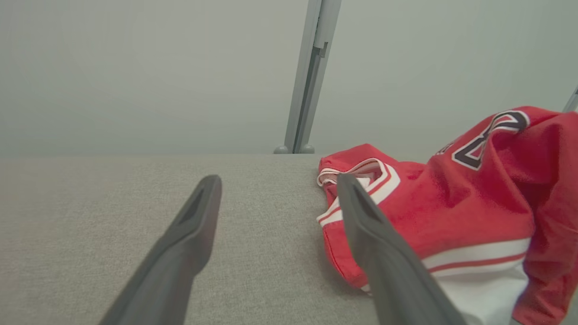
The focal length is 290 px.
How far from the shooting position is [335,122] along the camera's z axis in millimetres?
770

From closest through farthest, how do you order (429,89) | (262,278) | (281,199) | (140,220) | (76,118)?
1. (262,278)
2. (140,220)
3. (281,199)
4. (76,118)
5. (429,89)

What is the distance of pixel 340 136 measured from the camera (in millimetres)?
796

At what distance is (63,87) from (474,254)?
663 mm

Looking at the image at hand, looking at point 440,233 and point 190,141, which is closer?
point 440,233

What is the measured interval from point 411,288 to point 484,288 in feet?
0.54

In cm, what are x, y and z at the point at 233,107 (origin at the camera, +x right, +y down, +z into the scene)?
(-12.3, -12.3, 65.2)

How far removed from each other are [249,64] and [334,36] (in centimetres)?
20.4

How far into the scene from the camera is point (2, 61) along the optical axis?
469 mm

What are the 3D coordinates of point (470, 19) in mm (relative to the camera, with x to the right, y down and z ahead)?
(462, -363, 729)

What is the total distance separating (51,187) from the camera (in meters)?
0.28

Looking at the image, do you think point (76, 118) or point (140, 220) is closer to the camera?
point (140, 220)

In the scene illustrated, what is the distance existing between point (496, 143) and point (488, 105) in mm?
843

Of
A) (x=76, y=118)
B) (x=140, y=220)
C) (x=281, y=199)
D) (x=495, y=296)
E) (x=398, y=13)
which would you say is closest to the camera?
(x=495, y=296)

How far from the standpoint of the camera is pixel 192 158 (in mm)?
383

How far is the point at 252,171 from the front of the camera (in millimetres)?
368

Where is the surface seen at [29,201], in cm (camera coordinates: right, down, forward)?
(-24.0, 3.6, 25.8)

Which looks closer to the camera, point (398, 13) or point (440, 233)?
point (440, 233)

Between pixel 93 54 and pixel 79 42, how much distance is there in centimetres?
2.8

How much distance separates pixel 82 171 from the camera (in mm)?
317

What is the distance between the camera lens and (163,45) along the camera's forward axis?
0.55 meters

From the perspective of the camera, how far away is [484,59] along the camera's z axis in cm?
80.5

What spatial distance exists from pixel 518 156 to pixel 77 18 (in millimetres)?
639
